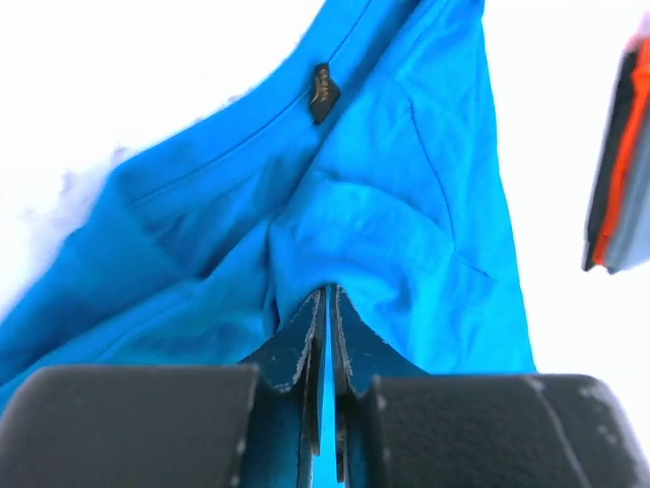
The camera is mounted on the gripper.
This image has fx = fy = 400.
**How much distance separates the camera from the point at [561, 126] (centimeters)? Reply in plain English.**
It's roughly 28.8 cm from the lens.

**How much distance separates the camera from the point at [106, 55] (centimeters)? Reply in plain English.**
It's roughly 10.2 cm from the lens.

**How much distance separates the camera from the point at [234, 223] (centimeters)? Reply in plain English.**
It's roughly 14.0 cm from the lens.

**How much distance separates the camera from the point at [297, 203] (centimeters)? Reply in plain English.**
It's roughly 15.3 cm from the lens.

